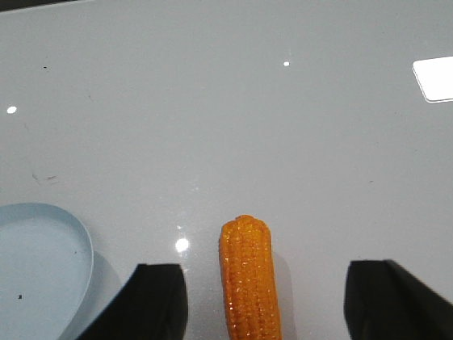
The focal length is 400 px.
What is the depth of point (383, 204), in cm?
38.3
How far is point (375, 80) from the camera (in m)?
0.488
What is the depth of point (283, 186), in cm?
40.9
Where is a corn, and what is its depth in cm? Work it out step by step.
Position in the image: (245, 242)
Edge pixels: (225, 304), (276, 299)
Span in pixels = sqrt((276 - 225)**2 + (304 - 299)**2) = 51 px
Physical span ~ 3.9 cm
Depth = focal length * physical span / span in pixels = 400 * 3.9 / 51 = 30.6 cm
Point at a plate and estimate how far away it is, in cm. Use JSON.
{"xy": [45, 244], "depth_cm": 39.6}
